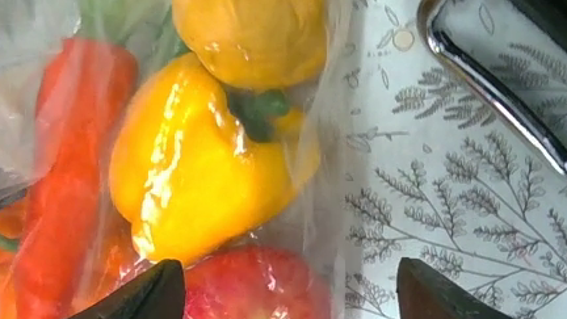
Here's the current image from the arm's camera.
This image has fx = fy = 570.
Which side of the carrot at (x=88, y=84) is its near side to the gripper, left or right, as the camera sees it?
right
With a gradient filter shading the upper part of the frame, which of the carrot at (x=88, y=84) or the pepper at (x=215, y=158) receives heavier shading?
the carrot
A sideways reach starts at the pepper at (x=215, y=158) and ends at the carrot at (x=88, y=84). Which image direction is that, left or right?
left
